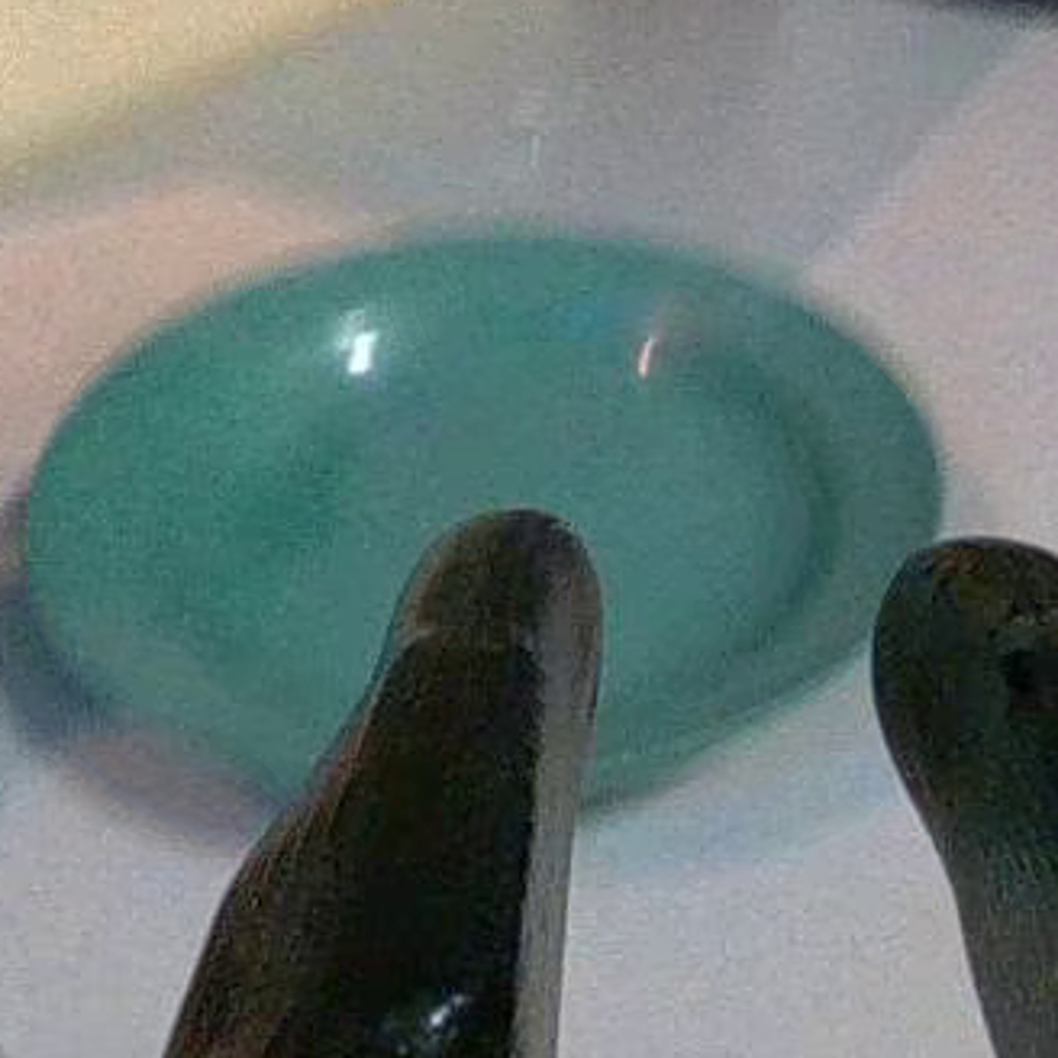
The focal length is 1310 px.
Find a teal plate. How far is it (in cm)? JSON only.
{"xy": [243, 495], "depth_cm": 33.1}
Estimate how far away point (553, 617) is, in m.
0.09
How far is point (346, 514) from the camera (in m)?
0.33
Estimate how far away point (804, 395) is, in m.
0.35
